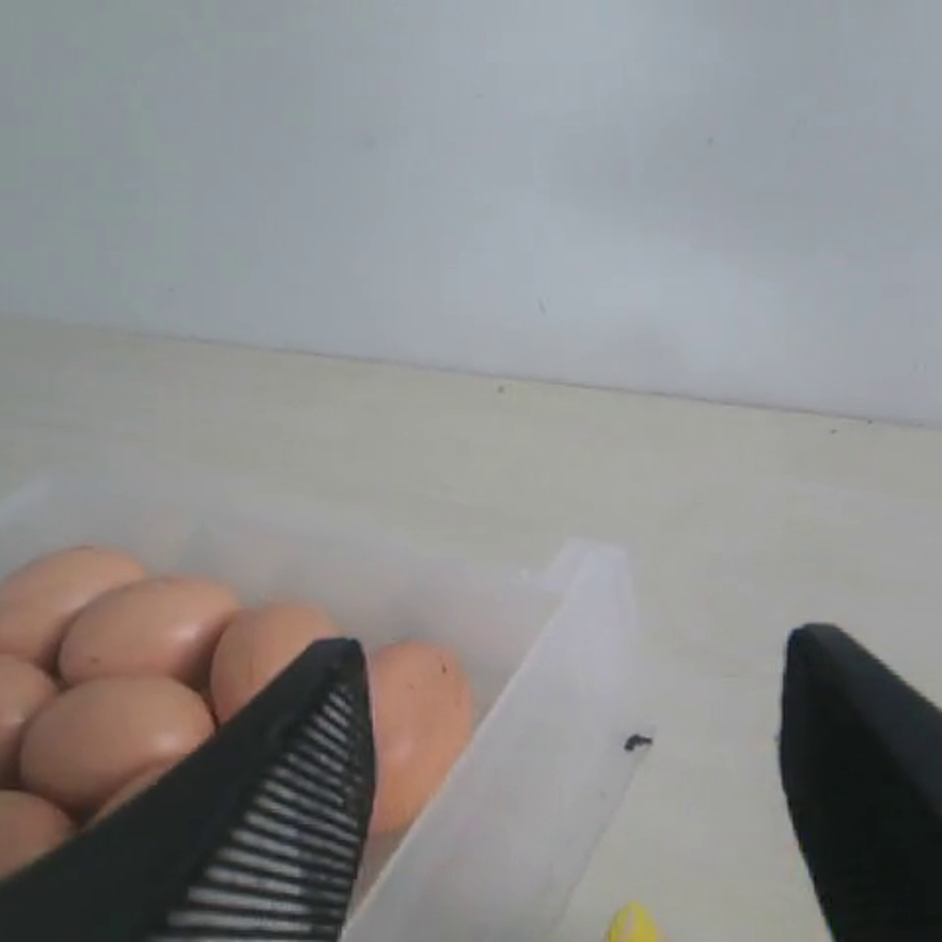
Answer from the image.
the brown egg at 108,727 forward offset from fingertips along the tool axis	13 centimetres
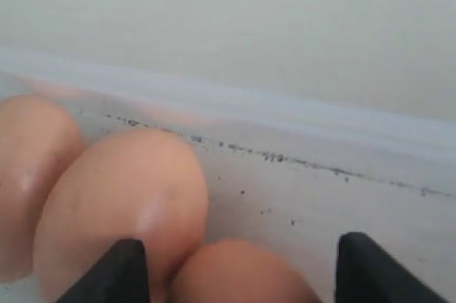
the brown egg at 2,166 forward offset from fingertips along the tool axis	3 centimetres
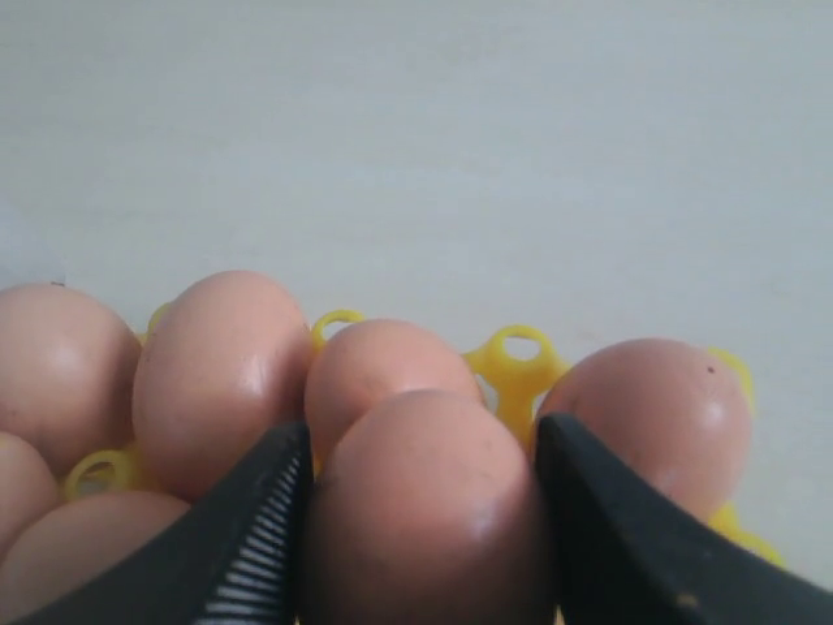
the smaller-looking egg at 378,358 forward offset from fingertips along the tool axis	2 centimetres
